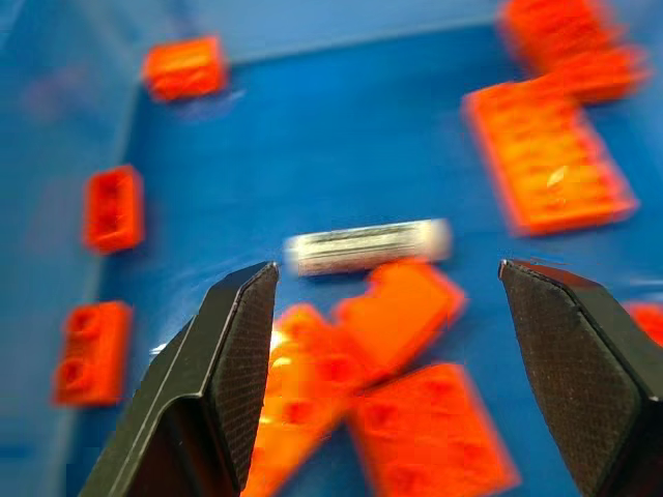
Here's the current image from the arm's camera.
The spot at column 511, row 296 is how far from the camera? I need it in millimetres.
Its depth is about 99 millimetres.
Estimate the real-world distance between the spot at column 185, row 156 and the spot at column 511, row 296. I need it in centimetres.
Around 15.1 centimetres, point to point.
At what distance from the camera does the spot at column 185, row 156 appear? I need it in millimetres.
Close to 187 millimetres.
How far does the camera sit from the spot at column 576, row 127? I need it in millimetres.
Depth: 162 millimetres.
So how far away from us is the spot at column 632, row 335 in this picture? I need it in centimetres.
Looks like 6.4 centimetres.
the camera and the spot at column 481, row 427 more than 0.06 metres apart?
yes
